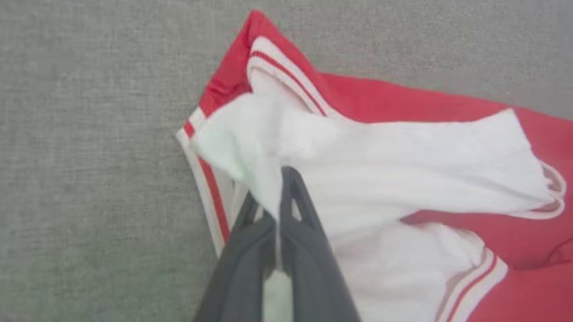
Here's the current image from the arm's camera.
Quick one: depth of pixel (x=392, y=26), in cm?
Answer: 21.0 cm
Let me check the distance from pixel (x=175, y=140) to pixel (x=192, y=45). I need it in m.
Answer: 0.051 m
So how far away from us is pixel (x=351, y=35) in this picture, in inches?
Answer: 7.8 in
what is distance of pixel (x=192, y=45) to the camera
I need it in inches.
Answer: 6.5 in
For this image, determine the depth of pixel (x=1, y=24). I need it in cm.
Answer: 14.1 cm
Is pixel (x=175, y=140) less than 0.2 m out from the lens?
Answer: Yep
